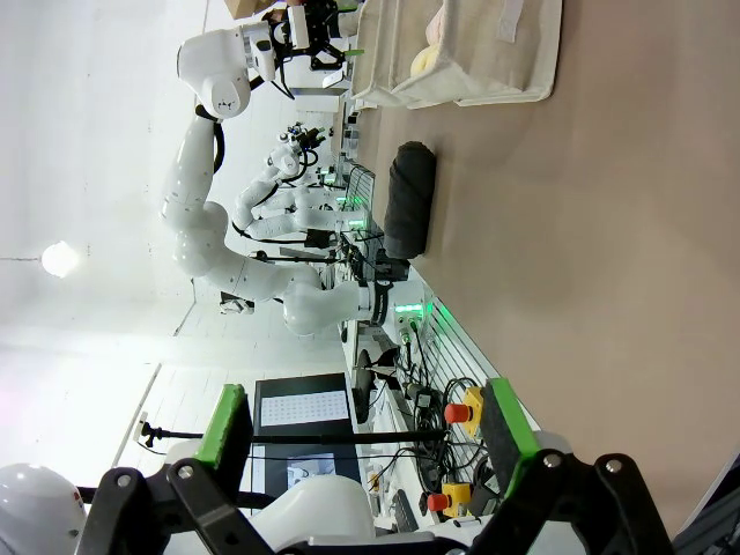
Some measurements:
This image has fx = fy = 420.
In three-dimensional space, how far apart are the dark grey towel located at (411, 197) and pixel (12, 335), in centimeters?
Straight line: 529.5 centimeters.
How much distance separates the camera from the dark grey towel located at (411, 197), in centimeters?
Roughly 72.1 centimeters from the viewpoint.
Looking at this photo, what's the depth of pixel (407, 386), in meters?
Somewhere near 1.237 meters.
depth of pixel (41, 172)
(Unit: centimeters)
Maybe 397.4 centimeters.
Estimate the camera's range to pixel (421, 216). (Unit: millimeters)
Somewhere near 743 millimeters.
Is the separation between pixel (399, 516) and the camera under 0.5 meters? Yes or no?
no
